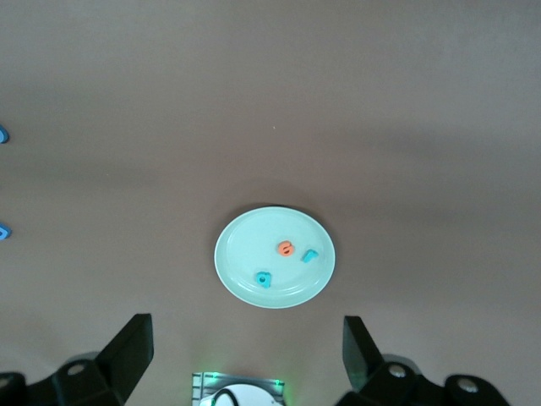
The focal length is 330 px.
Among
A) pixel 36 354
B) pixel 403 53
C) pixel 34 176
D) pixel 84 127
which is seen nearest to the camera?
pixel 403 53

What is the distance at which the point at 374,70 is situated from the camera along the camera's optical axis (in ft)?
1.433

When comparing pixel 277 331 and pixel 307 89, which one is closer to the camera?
pixel 307 89

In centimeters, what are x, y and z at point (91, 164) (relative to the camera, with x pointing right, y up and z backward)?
(-27.9, 6.1, -50.2)

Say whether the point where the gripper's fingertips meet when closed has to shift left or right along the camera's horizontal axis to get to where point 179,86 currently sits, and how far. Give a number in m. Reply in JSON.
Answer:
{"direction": "left", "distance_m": 0.118}

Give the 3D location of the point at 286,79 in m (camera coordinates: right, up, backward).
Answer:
(0.020, 0.169, -0.444)

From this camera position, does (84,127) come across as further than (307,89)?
Yes

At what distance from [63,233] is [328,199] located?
45.1 centimetres

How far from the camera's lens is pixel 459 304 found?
59.7 cm

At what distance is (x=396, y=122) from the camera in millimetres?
464

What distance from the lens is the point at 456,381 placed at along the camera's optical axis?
0.098 m

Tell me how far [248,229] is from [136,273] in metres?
0.228

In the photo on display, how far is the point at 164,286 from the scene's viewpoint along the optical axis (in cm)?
59.7

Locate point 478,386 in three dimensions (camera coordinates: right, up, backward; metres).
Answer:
(0.059, -0.053, -0.094)

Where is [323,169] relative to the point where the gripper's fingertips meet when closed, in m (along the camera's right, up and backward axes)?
(0.088, 0.112, -0.333)

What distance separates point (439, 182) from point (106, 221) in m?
0.538

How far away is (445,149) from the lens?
0.478m

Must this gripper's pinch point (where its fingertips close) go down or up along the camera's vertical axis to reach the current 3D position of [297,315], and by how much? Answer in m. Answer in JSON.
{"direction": "down", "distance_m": 0.149}

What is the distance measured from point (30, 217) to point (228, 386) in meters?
0.505

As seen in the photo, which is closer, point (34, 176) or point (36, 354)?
point (34, 176)

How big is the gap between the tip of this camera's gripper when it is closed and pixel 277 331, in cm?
51.1

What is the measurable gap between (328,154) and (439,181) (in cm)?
17.7

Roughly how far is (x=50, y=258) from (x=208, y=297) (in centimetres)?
28.9

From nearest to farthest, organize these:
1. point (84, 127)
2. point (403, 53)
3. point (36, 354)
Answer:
point (403, 53) < point (84, 127) < point (36, 354)

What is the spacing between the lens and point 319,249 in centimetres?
54.8

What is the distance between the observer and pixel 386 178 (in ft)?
1.639

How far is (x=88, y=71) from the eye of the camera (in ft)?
1.461
